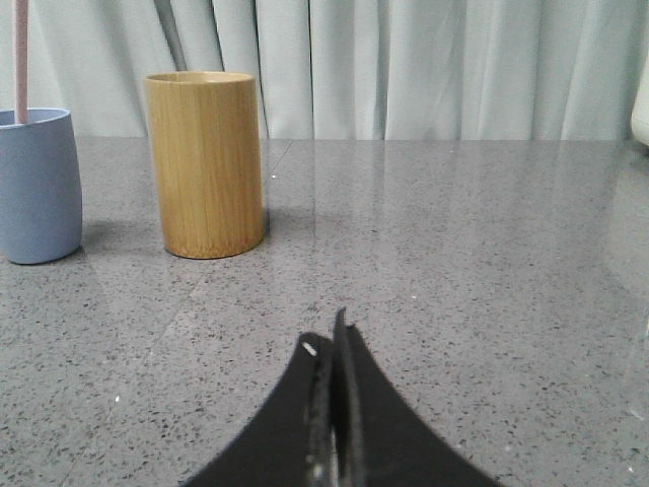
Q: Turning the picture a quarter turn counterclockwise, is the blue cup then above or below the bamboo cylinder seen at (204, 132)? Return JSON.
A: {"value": "below"}
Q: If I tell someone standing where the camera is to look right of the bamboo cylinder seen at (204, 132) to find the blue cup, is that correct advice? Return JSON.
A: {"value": "no"}
